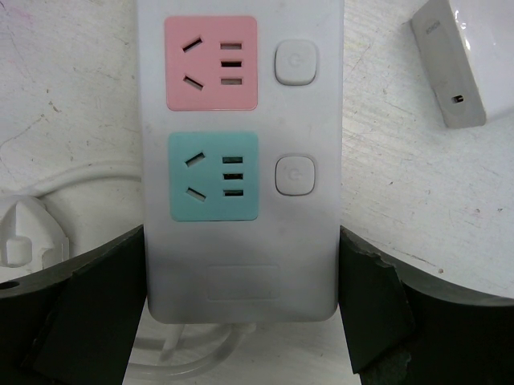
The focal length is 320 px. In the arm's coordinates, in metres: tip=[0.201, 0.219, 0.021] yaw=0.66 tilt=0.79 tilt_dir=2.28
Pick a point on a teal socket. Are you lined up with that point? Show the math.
Teal socket: at (213, 164)
Going straight down, the gripper lands at: (244, 232)
Error right in the picture ~ -0.009 m
Error up in the picture ~ 0.032 m
Picture right, in the arm's axes = (cos(yaw), sin(yaw)) = (cos(0.66), sin(0.66)) = (0.790, 0.613)
Picture up, in the arm's axes = (-sin(yaw), cos(yaw)) = (-0.613, 0.790)
Move = error right * picture right + error up * picture up = -0.009 * (0.790, 0.613) + 0.032 * (-0.613, 0.790) = (-0.027, 0.020) m
Target = tip + move = (0.201, 0.219) + (-0.027, 0.020) = (0.174, 0.239) m
Length of the move = sqrt((-0.027)**2 + 0.020**2) = 0.034 m
Lined up (within 0.02 m)? 0.034 >= 0.02, so no
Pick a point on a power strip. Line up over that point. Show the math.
Power strip: at (242, 76)
Going straight down, the gripper lands at: (244, 232)
Error right in the picture ~ 0.001 m
Error up in the picture ~ 0.065 m
Picture right, in the arm's axes = (cos(yaw), sin(yaw)) = (cos(0.66), sin(0.66)) = (0.790, 0.613)
Picture up, in the arm's axes = (-sin(yaw), cos(yaw)) = (-0.613, 0.790)
Move = error right * picture right + error up * picture up = 0.001 * (0.790, 0.613) + 0.065 * (-0.613, 0.790) = (-0.039, 0.052) m
Target = tip + move = (0.201, 0.219) + (-0.039, 0.052) = (0.162, 0.271) m
Length of the move = sqrt((-0.039)**2 + 0.052**2) = 0.065 m
Already lined up (within 0.02 m)? 0.065 >= 0.02, so no
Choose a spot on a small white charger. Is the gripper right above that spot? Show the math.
Small white charger: at (464, 39)
Going straight down, the gripper lands at: (244, 232)
Error right in the picture ~ 0.085 m
Error up in the picture ~ 0.080 m
Picture right, in the arm's axes = (cos(yaw), sin(yaw)) = (cos(0.66), sin(0.66)) = (0.790, 0.613)
Picture up, in the arm's axes = (-sin(yaw), cos(yaw)) = (-0.613, 0.790)
Move = error right * picture right + error up * picture up = 0.085 * (0.790, 0.613) + 0.080 * (-0.613, 0.790) = (0.018, 0.115) m
Target = tip + move = (0.201, 0.219) + (0.018, 0.115) = (0.219, 0.334) m
Length of the move = sqrt(0.018**2 + 0.115**2) = 0.116 m
Lined up (within 0.02 m)? 0.116 >= 0.02, so no
